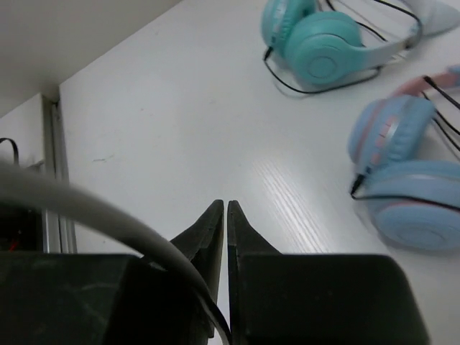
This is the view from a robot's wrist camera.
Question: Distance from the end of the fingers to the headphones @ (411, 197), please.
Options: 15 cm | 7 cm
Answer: 15 cm

